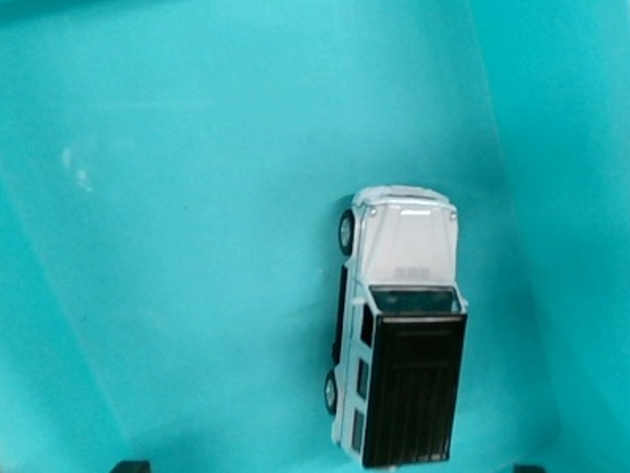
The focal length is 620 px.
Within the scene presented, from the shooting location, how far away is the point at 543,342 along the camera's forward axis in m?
0.332

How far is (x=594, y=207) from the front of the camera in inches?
10.09

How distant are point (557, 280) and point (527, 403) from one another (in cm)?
8.3

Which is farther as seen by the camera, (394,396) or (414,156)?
(414,156)

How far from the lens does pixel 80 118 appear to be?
0.260m

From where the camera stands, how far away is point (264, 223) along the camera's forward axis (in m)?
0.285

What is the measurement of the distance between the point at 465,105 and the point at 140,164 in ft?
0.505

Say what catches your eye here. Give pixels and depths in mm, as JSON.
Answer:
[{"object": "jeep", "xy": [397, 327], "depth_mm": 256}]

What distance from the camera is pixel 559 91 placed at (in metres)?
0.252

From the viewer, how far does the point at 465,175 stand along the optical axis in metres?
0.304

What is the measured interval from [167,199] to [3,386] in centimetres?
9.8

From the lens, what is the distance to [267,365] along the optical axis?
297 millimetres

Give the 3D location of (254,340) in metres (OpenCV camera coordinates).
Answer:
(-0.028, 0.049, 0.293)

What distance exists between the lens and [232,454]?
0.300 meters

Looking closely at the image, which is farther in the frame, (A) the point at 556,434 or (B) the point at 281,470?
(A) the point at 556,434

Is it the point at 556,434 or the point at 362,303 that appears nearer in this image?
the point at 362,303

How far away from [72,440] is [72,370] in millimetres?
31

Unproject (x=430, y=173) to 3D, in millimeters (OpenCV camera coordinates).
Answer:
(57, -31, 300)
